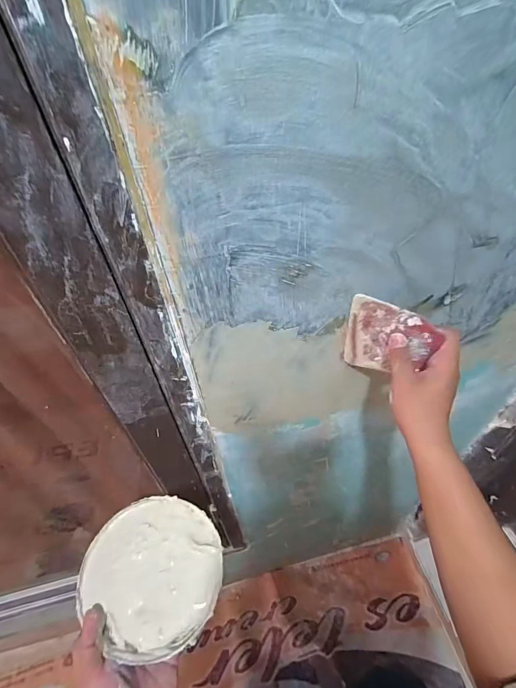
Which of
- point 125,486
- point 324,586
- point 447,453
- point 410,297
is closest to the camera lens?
point 447,453

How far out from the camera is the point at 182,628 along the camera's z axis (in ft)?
1.155

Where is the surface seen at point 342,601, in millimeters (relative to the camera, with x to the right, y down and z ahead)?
(283, 861, 1183)

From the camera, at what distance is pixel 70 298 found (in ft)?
1.087

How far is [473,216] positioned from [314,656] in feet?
4.300

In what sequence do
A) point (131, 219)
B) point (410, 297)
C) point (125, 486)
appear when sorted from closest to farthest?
point (131, 219) → point (410, 297) → point (125, 486)

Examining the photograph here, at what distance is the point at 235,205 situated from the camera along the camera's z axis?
0.296m

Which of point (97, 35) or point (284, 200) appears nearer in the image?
point (97, 35)

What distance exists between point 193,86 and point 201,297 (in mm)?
174

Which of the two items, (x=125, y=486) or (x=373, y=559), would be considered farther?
(x=125, y=486)

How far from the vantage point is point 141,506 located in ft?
1.387

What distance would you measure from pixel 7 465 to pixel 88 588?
994 millimetres

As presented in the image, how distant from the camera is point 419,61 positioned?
25.1 cm

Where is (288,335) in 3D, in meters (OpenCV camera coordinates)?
(0.036, -0.011, 0.426)

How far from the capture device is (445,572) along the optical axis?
14.02 inches

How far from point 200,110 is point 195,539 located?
411 mm

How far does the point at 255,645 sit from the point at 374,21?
4.805 feet

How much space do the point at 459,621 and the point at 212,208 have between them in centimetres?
44.8

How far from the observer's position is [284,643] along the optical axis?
1115 mm

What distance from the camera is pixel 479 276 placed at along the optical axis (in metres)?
0.426

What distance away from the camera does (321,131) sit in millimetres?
269

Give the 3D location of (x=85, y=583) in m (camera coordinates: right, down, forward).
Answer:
(-0.183, 0.254, 0.376)

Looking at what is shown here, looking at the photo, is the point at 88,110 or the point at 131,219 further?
the point at 131,219
